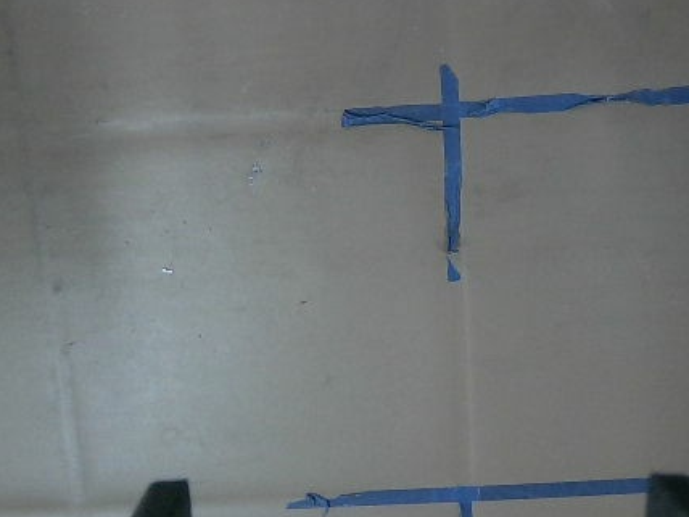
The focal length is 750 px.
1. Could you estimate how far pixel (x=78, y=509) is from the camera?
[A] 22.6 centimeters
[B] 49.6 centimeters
[B]
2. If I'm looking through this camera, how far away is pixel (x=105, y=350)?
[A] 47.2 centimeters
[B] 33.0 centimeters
[A]
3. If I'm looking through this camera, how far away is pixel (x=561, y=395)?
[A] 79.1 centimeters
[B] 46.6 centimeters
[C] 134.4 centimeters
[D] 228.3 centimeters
[B]
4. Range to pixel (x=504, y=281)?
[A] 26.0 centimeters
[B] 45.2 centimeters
[B]
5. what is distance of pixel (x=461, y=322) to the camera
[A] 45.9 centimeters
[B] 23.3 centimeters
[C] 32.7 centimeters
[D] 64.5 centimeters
[A]
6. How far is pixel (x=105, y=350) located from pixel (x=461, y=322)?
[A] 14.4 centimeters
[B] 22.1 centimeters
[B]
